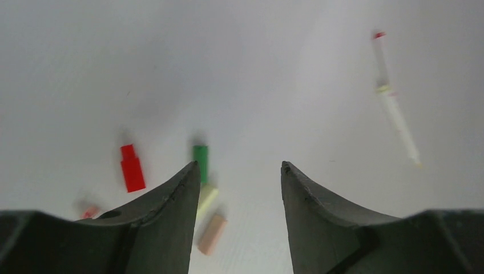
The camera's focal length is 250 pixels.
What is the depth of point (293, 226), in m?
0.11
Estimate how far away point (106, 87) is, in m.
0.18
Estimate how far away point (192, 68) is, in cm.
20.5
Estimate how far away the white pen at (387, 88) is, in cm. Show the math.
Real size ≈ 13.5 cm
Endpoints: (373, 36), (404, 145)
Size in pixels = √((404 - 373)² + (145 - 36)²) = 113 px
Distance = focal length × real size / size in pixels = 250 × 13.5 / 113 = 29.9 cm
